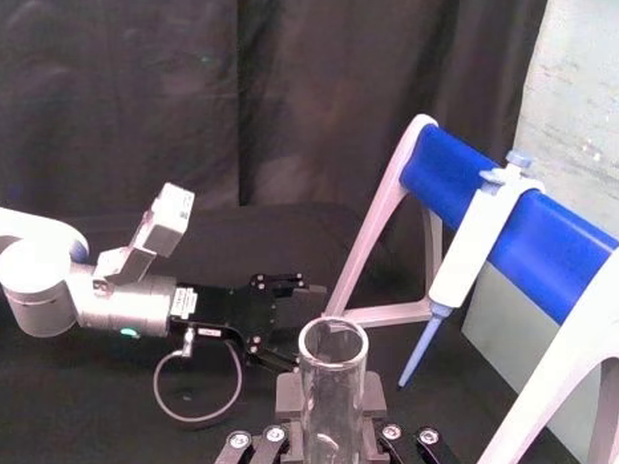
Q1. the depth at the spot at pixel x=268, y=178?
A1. 93.1 centimeters

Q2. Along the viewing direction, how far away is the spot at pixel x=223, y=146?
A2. 84.7 centimeters

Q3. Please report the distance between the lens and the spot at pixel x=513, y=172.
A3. 40.4 centimeters

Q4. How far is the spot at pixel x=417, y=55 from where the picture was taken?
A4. 86.4 centimeters

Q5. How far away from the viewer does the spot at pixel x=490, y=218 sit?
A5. 41.4 centimeters

